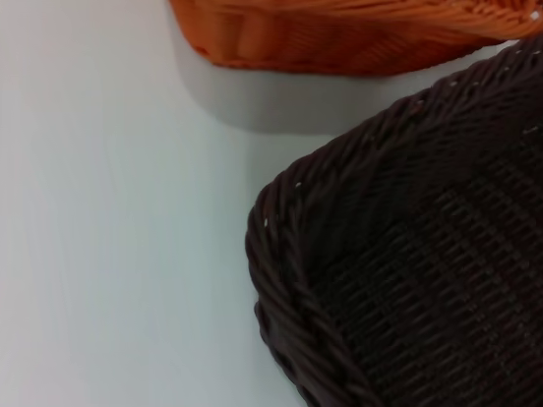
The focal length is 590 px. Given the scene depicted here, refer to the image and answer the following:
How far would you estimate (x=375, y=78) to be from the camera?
351 mm

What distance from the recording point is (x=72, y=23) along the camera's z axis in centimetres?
30.9

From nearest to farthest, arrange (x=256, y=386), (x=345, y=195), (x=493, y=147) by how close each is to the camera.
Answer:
(x=345, y=195) < (x=256, y=386) < (x=493, y=147)

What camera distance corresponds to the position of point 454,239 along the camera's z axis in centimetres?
30.7

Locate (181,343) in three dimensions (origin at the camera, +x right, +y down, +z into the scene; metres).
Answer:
(-0.040, 0.063, 0.269)

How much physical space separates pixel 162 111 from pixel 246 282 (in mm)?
98

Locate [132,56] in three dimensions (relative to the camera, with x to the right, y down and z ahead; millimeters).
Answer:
(-72, -77, 312)

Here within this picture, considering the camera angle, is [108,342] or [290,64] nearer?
[108,342]

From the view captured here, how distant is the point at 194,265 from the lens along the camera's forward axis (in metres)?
0.283

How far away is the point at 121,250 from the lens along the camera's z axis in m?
0.276

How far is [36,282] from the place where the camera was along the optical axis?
0.856 ft

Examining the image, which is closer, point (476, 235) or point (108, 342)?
point (108, 342)

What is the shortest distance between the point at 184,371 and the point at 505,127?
0.194m

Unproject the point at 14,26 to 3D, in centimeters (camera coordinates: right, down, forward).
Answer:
(-12.7, -8.8, 30.0)

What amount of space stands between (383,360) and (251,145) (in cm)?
12.6

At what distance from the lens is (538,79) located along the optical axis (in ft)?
0.863

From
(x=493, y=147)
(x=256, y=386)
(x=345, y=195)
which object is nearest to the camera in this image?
(x=345, y=195)

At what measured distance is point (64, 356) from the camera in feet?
0.833

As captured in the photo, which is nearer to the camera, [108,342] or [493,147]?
[108,342]

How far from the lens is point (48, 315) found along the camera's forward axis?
258 mm

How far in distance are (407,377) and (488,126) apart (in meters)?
0.122

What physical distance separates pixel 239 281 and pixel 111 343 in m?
0.064

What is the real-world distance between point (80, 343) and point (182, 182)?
0.088 metres
